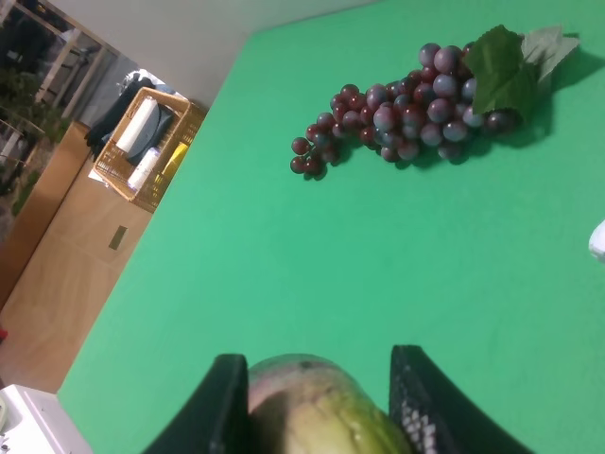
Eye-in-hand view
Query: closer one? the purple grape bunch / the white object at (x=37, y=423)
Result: the purple grape bunch
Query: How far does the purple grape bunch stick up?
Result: about 6.5 cm
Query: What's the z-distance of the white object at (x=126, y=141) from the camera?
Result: about 146.1 cm
